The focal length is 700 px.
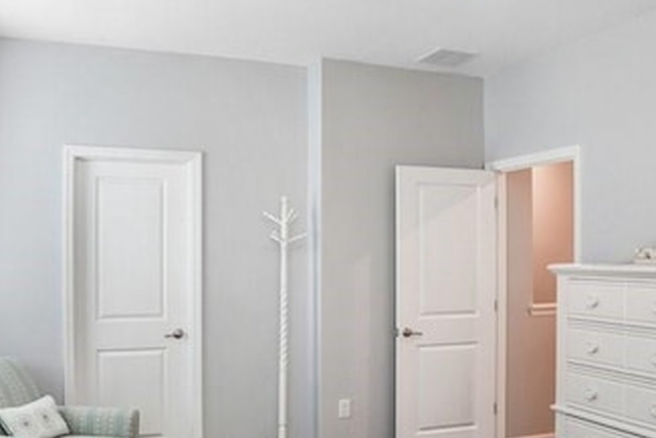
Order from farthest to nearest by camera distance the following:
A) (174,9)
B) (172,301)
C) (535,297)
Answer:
1. (535,297)
2. (172,301)
3. (174,9)

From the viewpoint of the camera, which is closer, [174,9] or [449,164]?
[174,9]

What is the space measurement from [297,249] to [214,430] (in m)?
1.31

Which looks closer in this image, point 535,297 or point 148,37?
point 148,37

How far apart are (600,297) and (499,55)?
186cm

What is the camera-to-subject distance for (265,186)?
469 cm

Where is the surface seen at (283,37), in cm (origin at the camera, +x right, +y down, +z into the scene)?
(-27, -107, 420)

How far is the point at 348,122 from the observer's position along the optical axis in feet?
15.5

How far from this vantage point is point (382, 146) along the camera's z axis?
190 inches

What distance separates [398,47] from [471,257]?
153cm

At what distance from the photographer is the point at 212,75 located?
181 inches

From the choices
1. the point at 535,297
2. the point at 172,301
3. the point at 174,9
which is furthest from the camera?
the point at 535,297

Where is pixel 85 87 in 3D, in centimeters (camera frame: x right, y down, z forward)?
(-149, -80, 429)

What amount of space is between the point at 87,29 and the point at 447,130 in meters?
2.48

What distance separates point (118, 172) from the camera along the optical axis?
14.4 ft

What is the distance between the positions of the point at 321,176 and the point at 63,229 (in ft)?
5.42

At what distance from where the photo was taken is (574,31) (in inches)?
164

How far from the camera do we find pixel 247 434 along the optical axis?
4.55 meters

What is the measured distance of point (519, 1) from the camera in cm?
367

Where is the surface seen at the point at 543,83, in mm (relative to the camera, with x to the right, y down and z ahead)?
(1364, -852, 4598)

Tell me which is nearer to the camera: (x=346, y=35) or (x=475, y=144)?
(x=346, y=35)

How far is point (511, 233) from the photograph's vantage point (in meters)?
5.26

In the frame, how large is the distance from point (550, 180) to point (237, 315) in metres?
2.80
